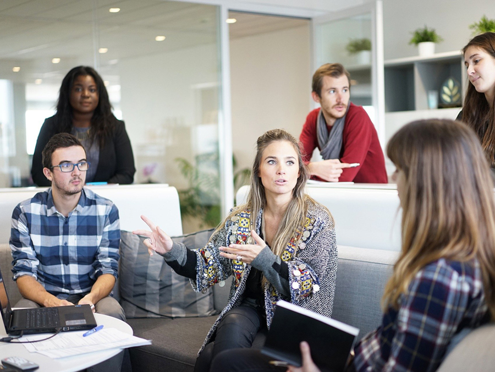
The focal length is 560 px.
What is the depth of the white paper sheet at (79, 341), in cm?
155.7
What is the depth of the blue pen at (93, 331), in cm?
167.2
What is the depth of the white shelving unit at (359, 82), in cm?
495.3
